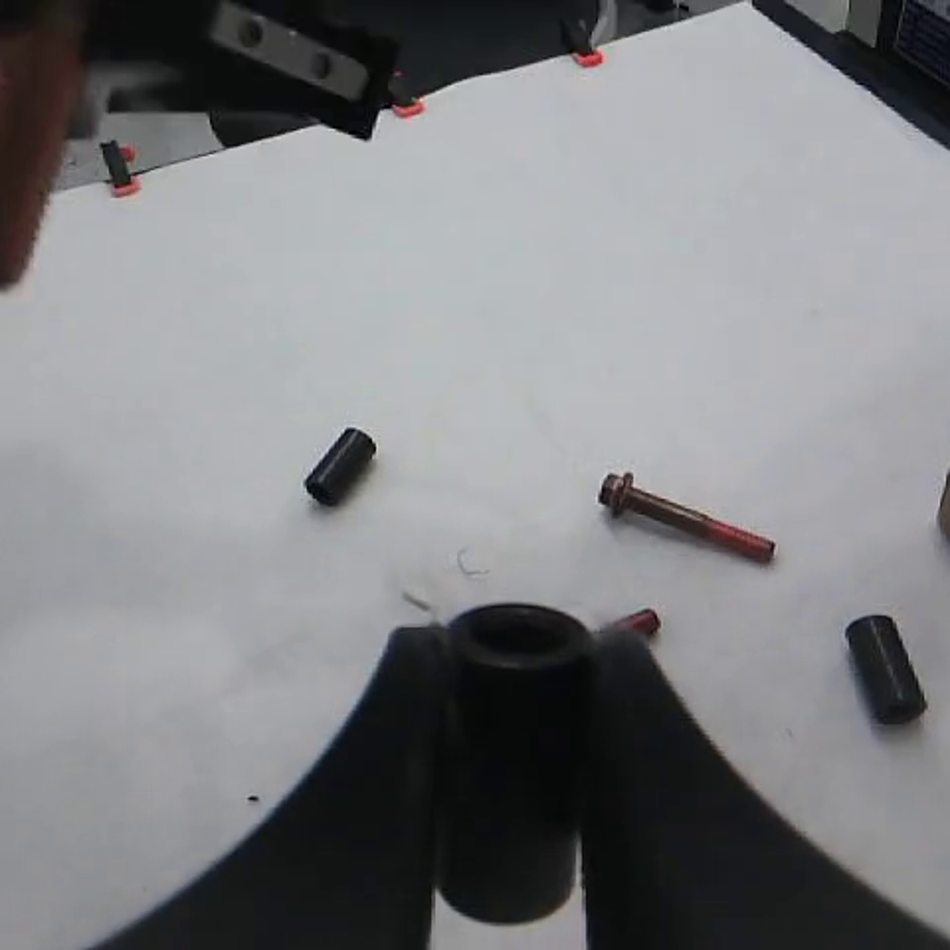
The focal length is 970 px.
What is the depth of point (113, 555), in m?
0.431
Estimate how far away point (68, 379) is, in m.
0.518
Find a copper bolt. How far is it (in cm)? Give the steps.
Position in the image: (618, 495)
Edge pixels: (601, 485), (764, 562)
Size in pixels = √((764 − 601)² + (562 − 485)²) = 180 px
Real size ≈ 7.3 cm
Depth = focal length × real size / size in pixels = 970 × 7.3 / 180 = 39.3 cm
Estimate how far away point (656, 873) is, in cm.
7.0
